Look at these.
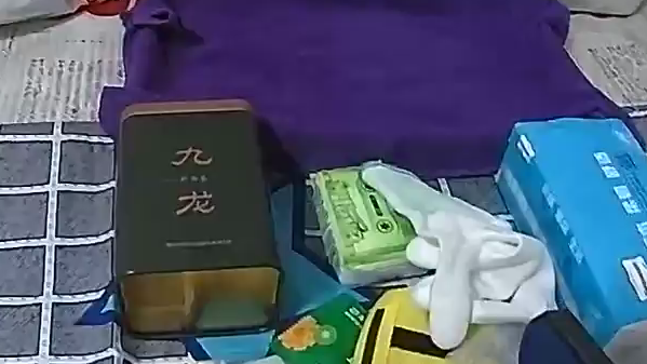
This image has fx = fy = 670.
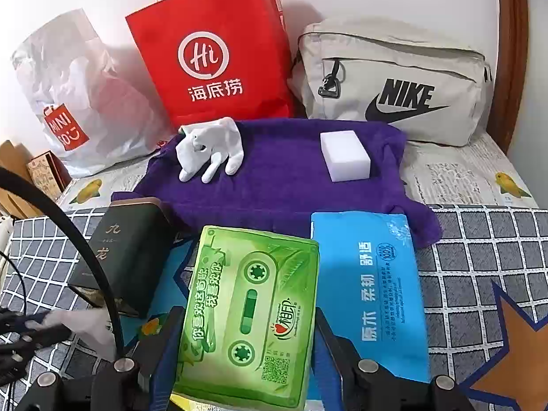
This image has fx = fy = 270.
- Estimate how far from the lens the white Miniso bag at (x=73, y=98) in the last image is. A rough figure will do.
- About 337 millimetres
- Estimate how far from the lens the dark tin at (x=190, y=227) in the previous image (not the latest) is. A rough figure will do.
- About 316 millimetres
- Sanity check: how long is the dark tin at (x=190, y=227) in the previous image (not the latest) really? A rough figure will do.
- About 129 millimetres
